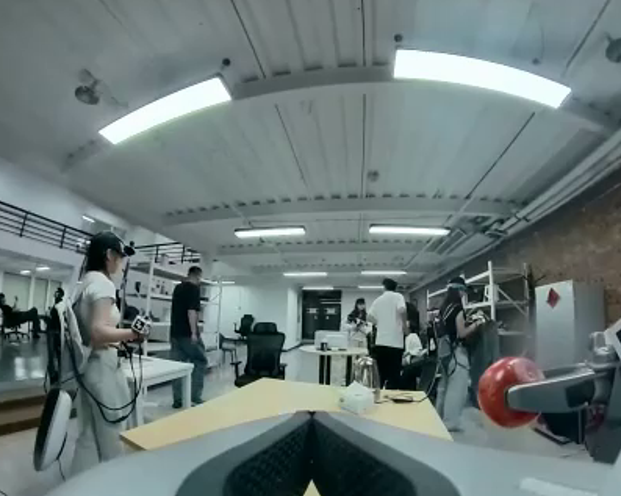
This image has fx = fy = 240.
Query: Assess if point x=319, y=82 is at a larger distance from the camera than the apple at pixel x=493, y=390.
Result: Yes.
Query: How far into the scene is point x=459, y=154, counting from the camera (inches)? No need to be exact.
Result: ~92 in.
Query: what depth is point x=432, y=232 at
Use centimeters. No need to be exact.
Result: ~336 cm.
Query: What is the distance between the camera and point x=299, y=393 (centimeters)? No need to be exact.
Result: ~108 cm.
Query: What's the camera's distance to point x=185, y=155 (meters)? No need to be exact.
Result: ~2.52 m.
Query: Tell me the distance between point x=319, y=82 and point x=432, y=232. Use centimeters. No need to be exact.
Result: ~265 cm.
